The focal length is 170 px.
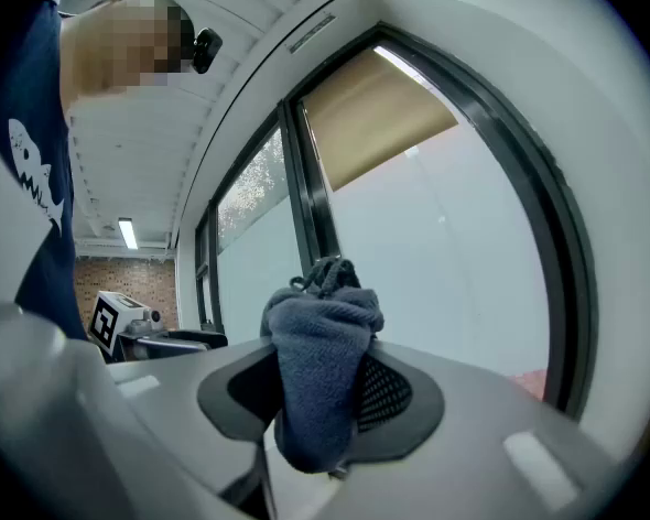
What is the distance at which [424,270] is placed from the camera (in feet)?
1.585

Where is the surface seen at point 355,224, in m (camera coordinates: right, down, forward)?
(0.121, -0.143, 0.648)

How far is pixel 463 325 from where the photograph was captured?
39.7 centimetres

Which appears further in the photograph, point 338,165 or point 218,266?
point 218,266

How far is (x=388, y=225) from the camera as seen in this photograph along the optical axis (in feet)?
1.845

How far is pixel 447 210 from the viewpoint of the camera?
0.437m

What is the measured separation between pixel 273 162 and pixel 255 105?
0.561 metres

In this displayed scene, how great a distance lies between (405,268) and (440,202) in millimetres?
241

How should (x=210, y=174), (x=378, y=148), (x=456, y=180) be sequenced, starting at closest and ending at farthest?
1. (x=456, y=180)
2. (x=378, y=148)
3. (x=210, y=174)

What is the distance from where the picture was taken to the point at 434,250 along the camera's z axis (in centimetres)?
46.5

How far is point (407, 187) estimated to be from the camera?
0.517 meters

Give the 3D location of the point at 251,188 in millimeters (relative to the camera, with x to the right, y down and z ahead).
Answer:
(-622, -603, 1273)

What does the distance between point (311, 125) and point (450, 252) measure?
0.943m

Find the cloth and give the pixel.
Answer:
(322, 365)

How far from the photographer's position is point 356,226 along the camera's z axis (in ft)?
2.113

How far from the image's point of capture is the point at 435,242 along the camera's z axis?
46.3 cm

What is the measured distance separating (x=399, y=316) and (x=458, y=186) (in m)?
0.464

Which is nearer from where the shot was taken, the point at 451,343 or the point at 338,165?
the point at 451,343
